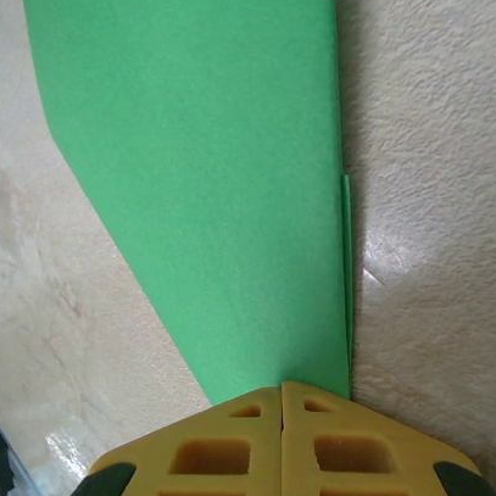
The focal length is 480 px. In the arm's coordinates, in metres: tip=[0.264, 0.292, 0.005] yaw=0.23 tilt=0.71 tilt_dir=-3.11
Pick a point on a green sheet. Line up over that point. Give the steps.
Green sheet: at (187, 60)
Spot straight below the gripper: (290, 404)
Gap right in the image ≈ -0.019 m
Gap up in the image ≈ 0.064 m
Image right, in the arm's axes = (cos(yaw), sin(yaw)) = (cos(0.23), sin(0.23)) = (0.974, 0.228)
Image up, in the arm's axes = (-sin(yaw), cos(yaw)) = (-0.228, 0.974)
Move = gap right × image right + gap up × image up = -0.019 × (0.974, 0.228) + 0.064 × (-0.228, 0.974) = (-0.033, 0.058) m
New position = tip + move = (0.264, 0.292) + (-0.033, 0.058) = (0.231, 0.350) m
Distance to move = √((-0.033)² + 0.058²) = 0.067 m
Lined up before the move (within 0.02 m)? 0.067 ≥ 0.02, so no
